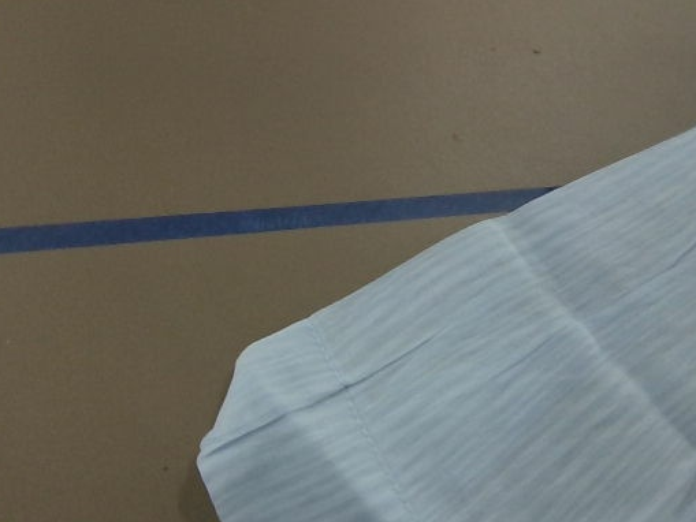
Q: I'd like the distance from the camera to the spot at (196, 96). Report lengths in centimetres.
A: 25.0cm
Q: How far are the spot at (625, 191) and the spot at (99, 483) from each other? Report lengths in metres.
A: 0.216m
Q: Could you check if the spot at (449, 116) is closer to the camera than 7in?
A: no
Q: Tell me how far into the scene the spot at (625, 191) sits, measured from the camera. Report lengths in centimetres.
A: 25.4cm
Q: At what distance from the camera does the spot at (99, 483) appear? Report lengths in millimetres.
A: 173mm
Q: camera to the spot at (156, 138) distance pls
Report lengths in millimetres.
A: 237mm
